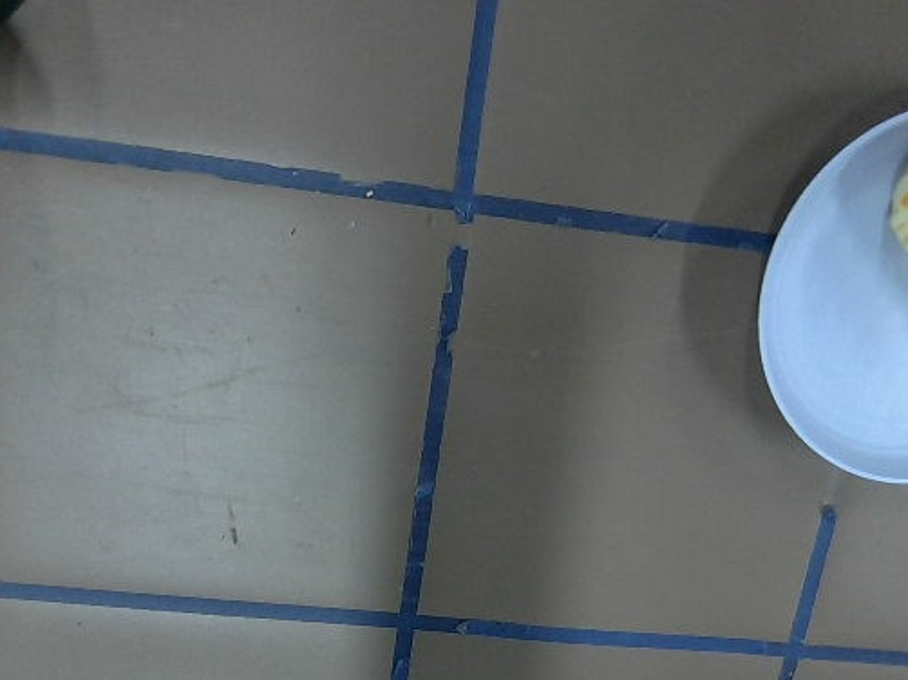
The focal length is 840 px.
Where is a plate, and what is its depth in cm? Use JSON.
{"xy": [869, 380], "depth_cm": 46.9}
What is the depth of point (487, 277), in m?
0.439
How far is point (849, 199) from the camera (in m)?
0.436
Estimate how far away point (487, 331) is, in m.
0.447
